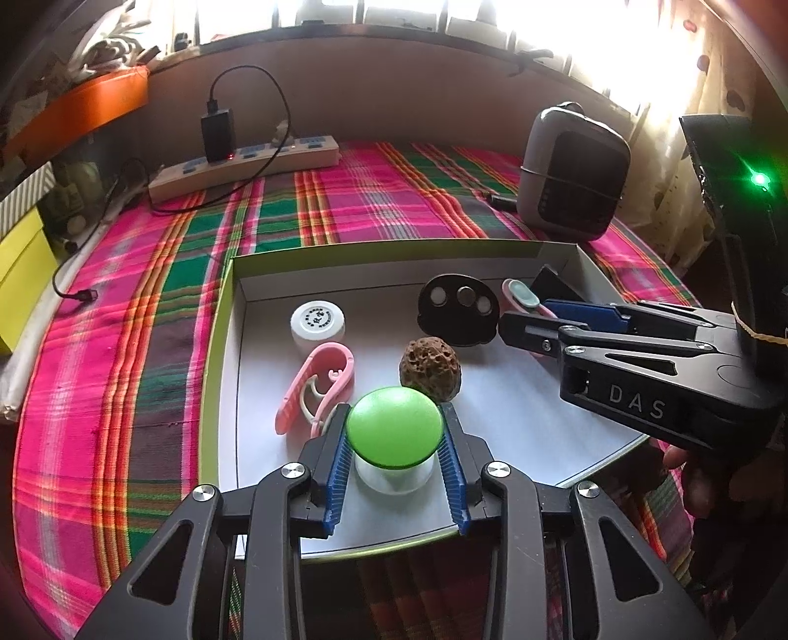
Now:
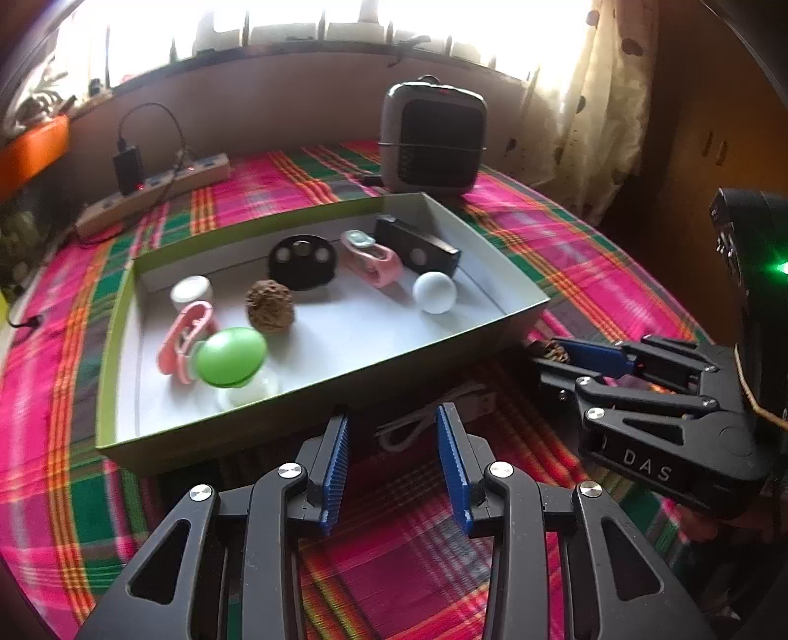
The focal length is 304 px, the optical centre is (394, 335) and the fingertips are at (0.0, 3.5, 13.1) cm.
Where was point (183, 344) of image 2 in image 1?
[316, 402]
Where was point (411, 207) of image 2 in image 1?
[562, 258]
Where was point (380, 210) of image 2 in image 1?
[533, 256]
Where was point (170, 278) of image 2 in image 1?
[278, 289]
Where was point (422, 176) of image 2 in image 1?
[561, 215]
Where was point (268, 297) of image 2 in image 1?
[442, 367]
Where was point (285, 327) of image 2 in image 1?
[449, 400]
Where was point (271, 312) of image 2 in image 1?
[440, 386]
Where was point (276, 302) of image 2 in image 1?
[450, 374]
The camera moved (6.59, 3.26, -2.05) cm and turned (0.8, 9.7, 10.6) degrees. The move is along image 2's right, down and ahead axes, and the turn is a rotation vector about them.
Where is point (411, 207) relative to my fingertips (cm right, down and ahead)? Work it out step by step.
Match in image 1: (562, 258)
Lens distortion: too large to triangulate
Depth by eye ~ 24.5 cm
Right of the camera ~ 1.5 cm
Down from the camera ~ -11.0 cm
From the fingertips = (right, down, depth) - fingertips = (1.5, -11.0, 24.5) - (0.0, 3.5, 13.1) = (1.5, -14.5, 11.4) cm
Between the fingers? no
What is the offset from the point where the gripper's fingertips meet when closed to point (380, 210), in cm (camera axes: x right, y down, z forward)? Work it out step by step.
Match in image 1: (533, 256)
Lens distortion: too large to triangulate
Depth by eye ~ 23.3 cm
Right of the camera ~ -1.1 cm
Down from the camera ~ -10.2 cm
From the fingertips = (right, down, depth) - fingertips = (-1.1, -10.2, 23.3) - (0.0, 3.5, 13.1) = (-1.1, -13.7, 10.2) cm
Between the fingers? no
